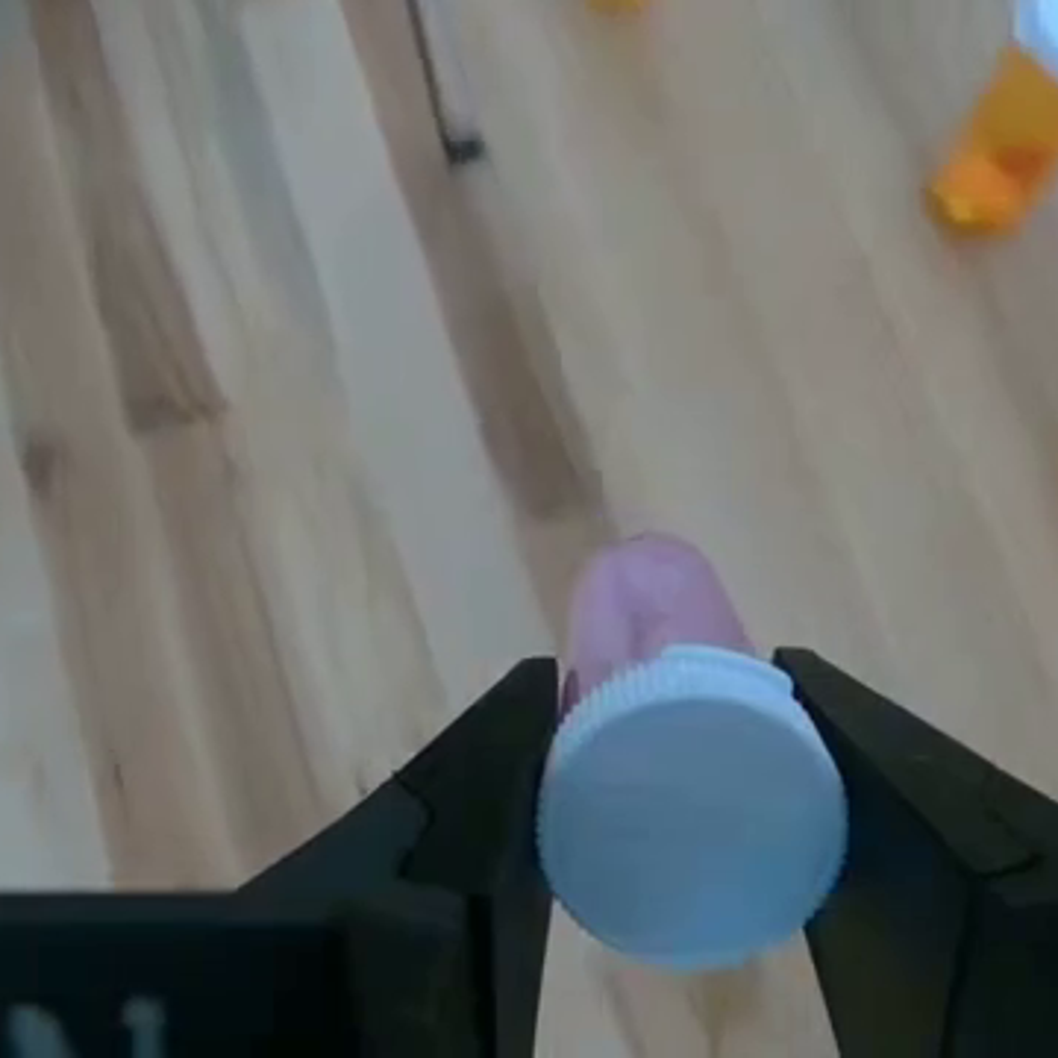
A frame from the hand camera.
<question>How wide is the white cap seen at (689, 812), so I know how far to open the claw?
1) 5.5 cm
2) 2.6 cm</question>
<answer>2</answer>
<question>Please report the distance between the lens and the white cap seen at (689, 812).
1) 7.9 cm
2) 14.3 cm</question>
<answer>1</answer>
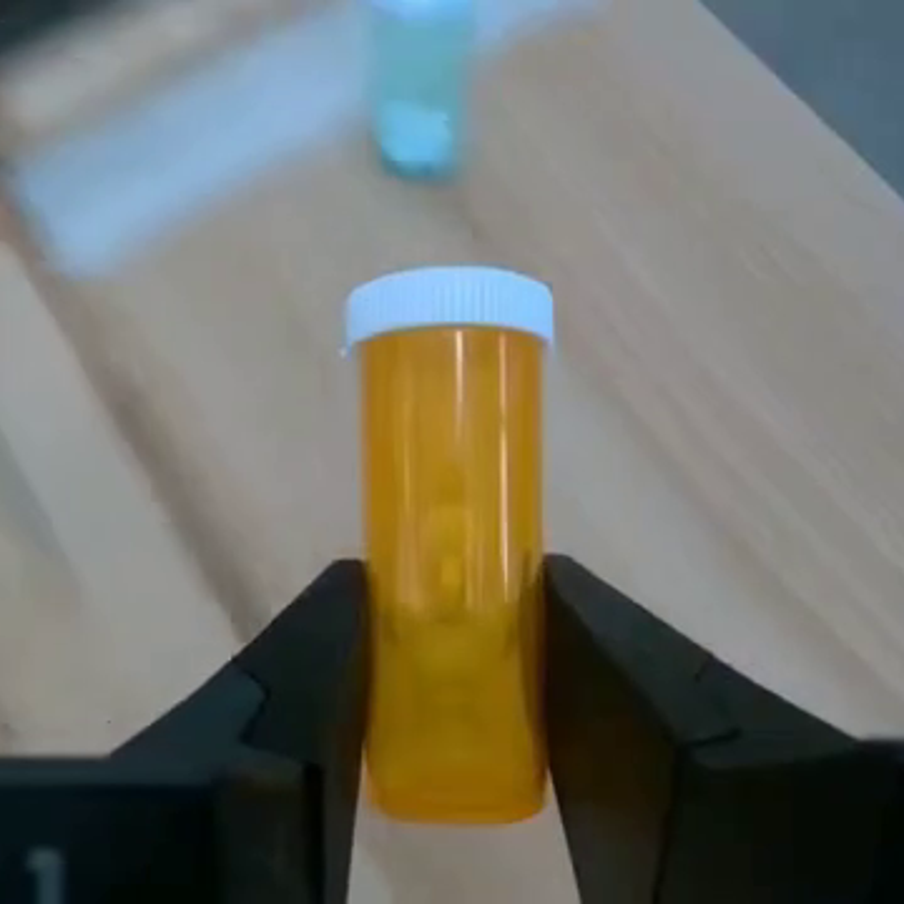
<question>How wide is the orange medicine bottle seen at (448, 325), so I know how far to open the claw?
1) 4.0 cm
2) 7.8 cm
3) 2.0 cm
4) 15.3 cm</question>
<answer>3</answer>
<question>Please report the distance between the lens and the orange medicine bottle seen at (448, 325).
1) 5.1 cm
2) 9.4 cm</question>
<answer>2</answer>
